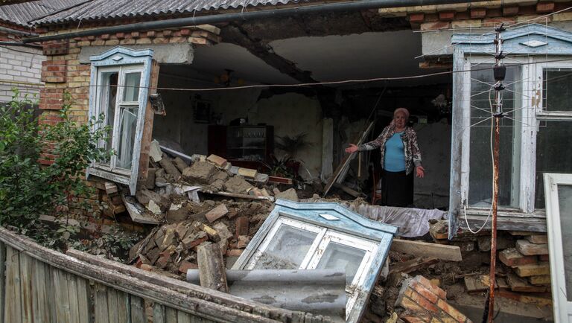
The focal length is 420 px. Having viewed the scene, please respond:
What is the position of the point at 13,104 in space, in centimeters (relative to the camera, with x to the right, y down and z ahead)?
(-293, -61, 446)

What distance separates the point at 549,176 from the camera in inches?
156

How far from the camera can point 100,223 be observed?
6105 millimetres

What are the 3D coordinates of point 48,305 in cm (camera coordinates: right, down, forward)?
(-168, 102, 294)

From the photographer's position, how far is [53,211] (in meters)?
4.72

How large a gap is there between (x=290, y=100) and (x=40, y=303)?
7.38 meters

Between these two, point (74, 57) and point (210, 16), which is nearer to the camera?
point (210, 16)

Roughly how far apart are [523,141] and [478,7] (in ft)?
4.53

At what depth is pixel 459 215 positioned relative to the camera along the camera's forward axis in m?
4.18

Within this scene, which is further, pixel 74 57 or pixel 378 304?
pixel 74 57

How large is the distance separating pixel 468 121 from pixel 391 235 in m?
1.40

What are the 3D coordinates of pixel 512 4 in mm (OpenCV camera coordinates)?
(2146, -1488, 3953)

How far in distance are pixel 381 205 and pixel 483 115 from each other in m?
2.42

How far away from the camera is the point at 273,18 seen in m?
4.88

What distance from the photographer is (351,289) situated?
3.65 m

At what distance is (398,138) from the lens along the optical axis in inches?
225

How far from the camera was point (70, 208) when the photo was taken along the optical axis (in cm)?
590

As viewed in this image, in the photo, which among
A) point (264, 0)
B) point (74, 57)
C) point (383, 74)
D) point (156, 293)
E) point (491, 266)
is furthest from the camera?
point (383, 74)

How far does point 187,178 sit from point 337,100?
452cm

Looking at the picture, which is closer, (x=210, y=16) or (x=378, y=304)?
(x=378, y=304)

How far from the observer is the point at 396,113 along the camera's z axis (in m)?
5.74

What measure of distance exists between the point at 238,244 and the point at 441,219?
2276 mm

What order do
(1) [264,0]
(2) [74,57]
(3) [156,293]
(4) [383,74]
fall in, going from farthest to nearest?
(4) [383,74] → (2) [74,57] → (1) [264,0] → (3) [156,293]
